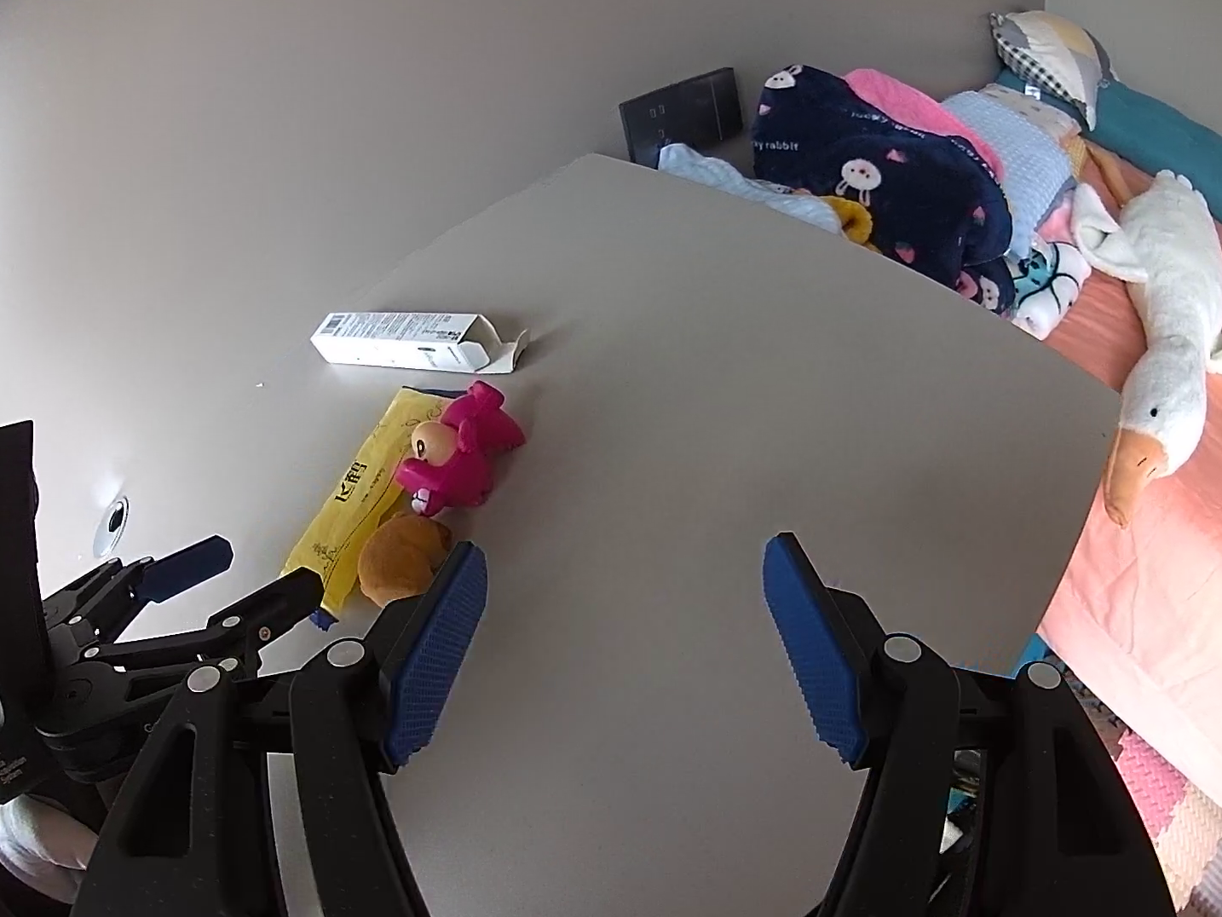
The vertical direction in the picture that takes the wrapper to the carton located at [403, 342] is up.
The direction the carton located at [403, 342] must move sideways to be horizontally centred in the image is right.
